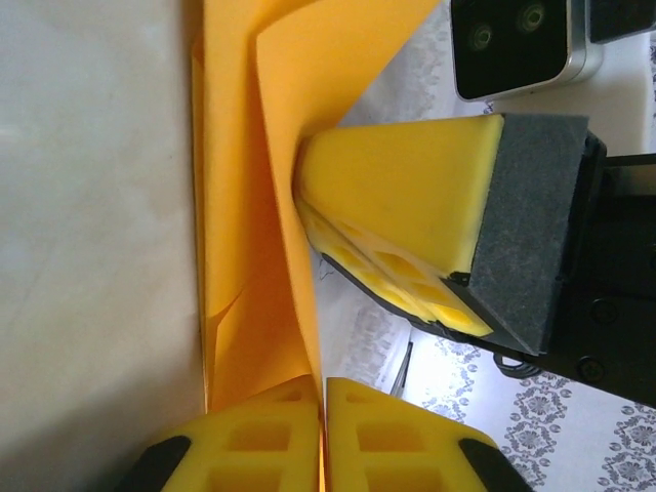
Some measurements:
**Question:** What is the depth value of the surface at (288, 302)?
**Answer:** 99 mm.

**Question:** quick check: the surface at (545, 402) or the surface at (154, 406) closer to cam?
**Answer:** The surface at (154, 406).

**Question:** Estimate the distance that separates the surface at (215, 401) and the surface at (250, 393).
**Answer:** 14 mm.

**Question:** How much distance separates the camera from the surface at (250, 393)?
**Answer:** 94 mm.

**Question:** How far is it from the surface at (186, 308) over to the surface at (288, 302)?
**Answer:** 35 mm.

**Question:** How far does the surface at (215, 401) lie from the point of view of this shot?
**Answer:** 81 mm.

